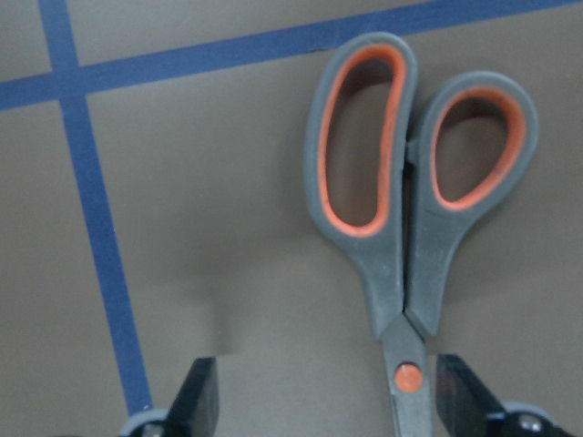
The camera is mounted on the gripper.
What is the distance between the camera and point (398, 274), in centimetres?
15.0 cm.

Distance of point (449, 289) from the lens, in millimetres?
160 mm.

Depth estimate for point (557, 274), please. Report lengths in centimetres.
15.8 cm.

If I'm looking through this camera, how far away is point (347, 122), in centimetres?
15.4 cm.

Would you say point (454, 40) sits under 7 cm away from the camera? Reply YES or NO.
NO.

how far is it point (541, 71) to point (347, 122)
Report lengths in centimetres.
7.3 cm.

